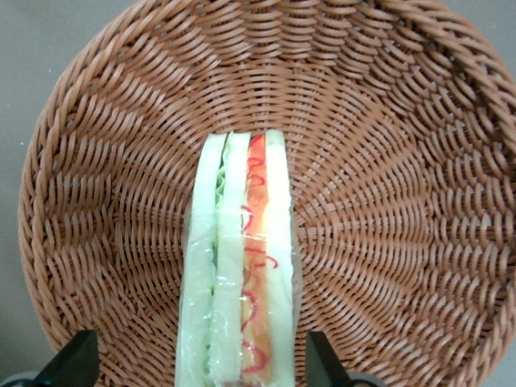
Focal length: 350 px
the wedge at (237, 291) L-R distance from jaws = 0.015 m to the right
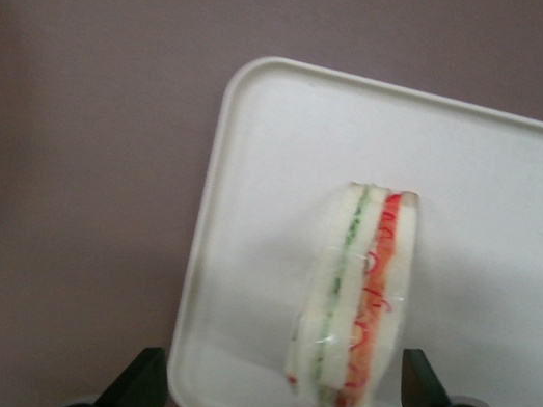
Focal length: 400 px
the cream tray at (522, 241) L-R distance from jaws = 0.149 m to the right
